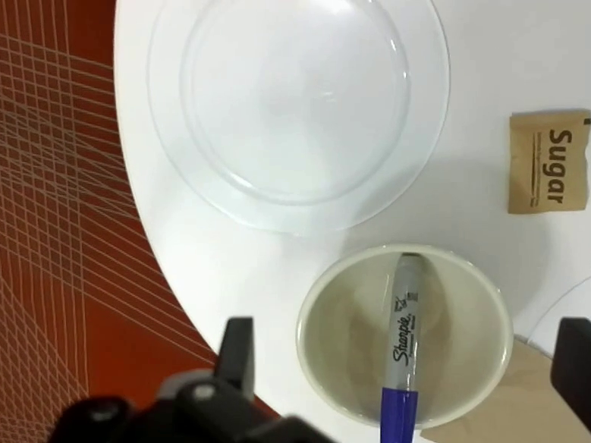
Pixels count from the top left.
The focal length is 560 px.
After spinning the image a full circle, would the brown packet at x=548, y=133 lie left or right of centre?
right

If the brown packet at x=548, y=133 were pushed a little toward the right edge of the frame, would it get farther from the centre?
yes

